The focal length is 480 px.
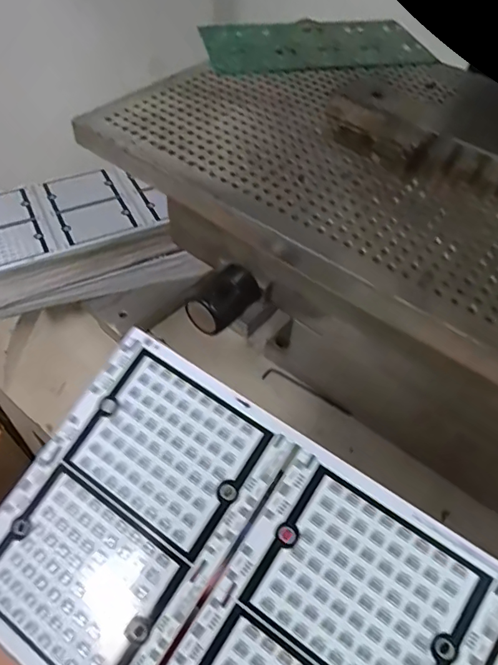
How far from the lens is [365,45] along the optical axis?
498 millimetres

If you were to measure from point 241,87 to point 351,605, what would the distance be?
16.09 inches

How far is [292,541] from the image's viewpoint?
0.162 m

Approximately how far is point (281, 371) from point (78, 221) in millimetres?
239

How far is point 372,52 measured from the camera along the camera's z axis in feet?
1.597

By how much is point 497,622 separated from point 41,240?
425mm

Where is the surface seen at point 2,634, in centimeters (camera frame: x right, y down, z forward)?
(-8.5, 10.4, 16.7)

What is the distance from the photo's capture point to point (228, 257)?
341 millimetres

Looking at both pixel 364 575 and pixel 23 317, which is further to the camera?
pixel 23 317

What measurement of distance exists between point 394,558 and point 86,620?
0.106m

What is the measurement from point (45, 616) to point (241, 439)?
90mm

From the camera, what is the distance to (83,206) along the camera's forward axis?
468 mm

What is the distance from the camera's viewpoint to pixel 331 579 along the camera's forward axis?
0.517 feet

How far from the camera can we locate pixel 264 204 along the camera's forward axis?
12.51 inches

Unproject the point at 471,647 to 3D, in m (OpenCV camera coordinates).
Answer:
(0.067, 0.095, 0.146)

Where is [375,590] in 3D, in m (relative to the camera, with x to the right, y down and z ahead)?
(0.041, 0.082, 0.154)

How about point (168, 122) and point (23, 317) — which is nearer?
point (168, 122)

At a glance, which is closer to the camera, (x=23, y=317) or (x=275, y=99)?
(x=275, y=99)

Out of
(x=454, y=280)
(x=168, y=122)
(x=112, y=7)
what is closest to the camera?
(x=454, y=280)

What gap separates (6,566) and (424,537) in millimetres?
146

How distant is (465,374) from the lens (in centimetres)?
25.8

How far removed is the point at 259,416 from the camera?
0.177 metres

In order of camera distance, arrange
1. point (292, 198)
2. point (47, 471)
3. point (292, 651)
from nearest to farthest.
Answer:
point (292, 651)
point (47, 471)
point (292, 198)
